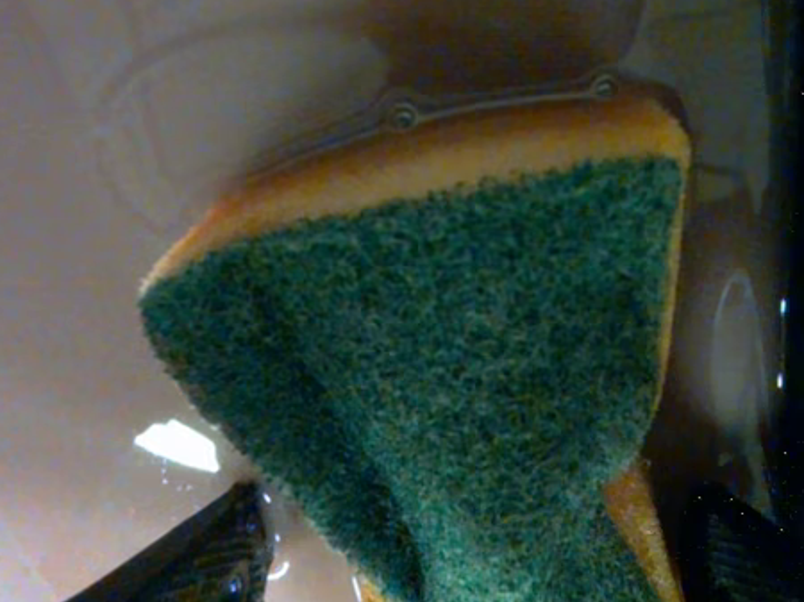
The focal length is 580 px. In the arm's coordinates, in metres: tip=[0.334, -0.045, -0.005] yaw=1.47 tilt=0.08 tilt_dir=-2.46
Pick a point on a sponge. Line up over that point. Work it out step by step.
Sponge: at (410, 302)
Spot straight below the gripper: (472, 508)
Gap right in the picture ≈ -0.008 m
Gap up in the picture ≈ 0.039 m
Picture right, in the arm's axes = (cos(yaw), sin(yaw)) = (cos(1.47), sin(1.47)) = (0.101, 0.995)
Picture up, in the arm's axes = (-sin(yaw), cos(yaw)) = (-0.995, 0.101)
Move = gap right · picture right + gap up · picture up = -0.008 · (0.101, 0.995) + 0.039 · (-0.995, 0.101) = (-0.040, -0.004) m
Target = tip + move = (0.334, -0.045) + (-0.040, -0.004) = (0.294, -0.049) m
Length of the move = √((-0.040)² + (-0.004)²) = 0.040 m
Lined up before moving (within 0.02 m)? 0.040 ≥ 0.02, so no
